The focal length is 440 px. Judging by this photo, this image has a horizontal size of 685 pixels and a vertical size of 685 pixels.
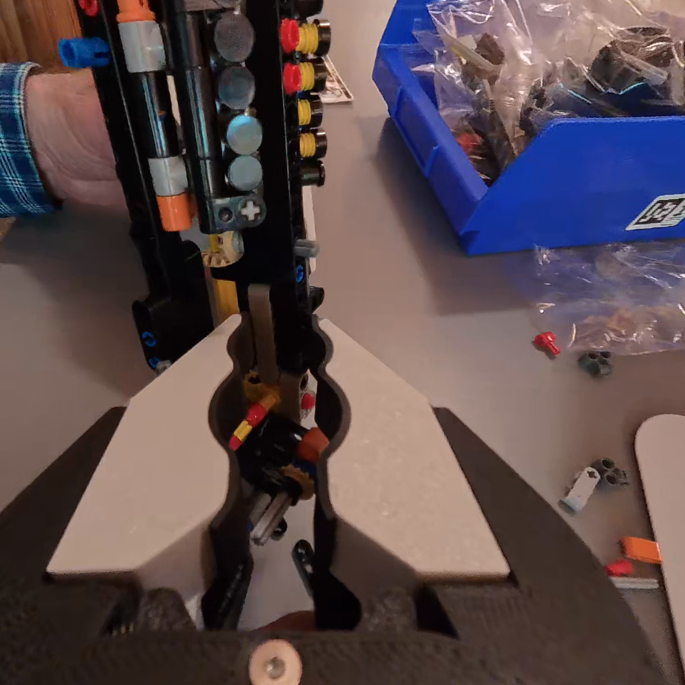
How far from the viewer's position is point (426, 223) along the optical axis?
344 millimetres

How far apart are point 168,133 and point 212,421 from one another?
0.065 meters

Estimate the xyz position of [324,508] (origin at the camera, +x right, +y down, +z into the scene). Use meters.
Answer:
(-0.004, 0.027, 0.072)

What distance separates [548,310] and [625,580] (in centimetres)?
15.4

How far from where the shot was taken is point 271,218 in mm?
116

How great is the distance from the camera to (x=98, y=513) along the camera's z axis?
0.212ft

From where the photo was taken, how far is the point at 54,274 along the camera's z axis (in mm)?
257

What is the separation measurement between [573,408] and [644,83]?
0.178 meters

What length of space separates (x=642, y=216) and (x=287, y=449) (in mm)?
322

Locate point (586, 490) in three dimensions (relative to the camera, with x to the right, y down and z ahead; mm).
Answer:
(115, 73, 233)

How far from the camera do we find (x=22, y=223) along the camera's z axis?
0.277 metres

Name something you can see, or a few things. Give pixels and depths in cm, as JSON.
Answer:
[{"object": "tall black Lego Technic assembly", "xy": [210, 108], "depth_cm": 9.7}, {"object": "blue bin", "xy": [610, 182], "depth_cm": 29.4}, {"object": "loose bag", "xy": [644, 303], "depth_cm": 31.4}, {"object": "grey table", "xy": [38, 377], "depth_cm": 21.6}]

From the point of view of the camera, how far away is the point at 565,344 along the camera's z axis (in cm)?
29.5

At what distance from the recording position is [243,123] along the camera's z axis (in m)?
0.100

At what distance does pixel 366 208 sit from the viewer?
344 millimetres
